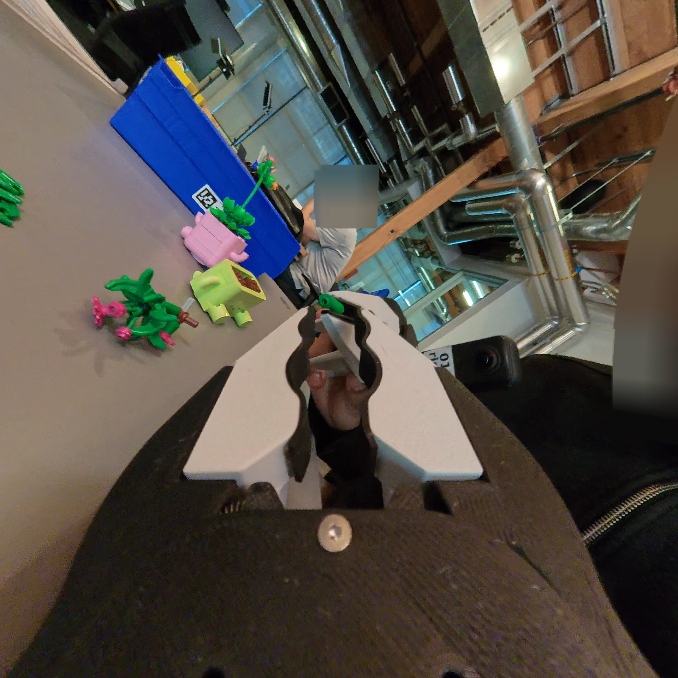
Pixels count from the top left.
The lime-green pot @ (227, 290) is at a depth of 25.8 centimeters.
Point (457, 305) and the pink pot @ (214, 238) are 493.9 centimeters apart.
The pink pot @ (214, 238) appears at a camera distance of 31.3 centimeters.
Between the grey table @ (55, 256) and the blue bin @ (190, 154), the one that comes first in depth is the grey table.
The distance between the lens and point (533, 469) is 6.5 centimeters.
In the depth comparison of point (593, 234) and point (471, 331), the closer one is point (593, 234).
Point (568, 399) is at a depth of 28.0 centimeters.
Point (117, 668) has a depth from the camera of 3.7 centimeters.
